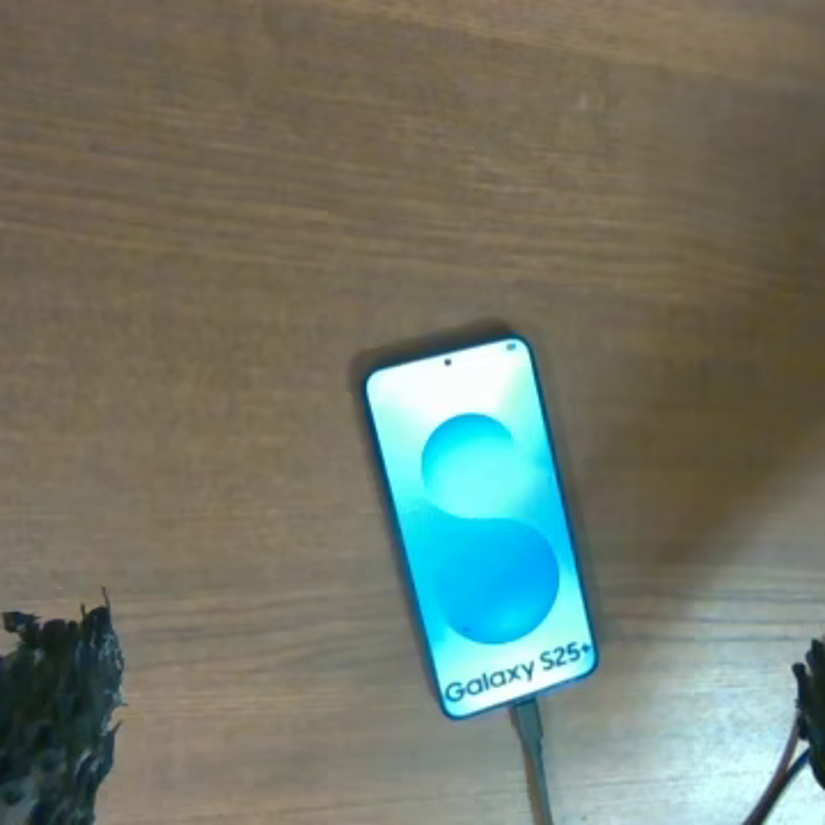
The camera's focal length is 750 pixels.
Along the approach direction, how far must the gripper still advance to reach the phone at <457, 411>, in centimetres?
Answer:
About 21.3 cm, forward only.
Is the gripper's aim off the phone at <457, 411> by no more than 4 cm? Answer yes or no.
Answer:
no
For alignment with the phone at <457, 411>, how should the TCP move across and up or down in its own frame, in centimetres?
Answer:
The gripper should go 0.8 cm left and 6.6 cm down.
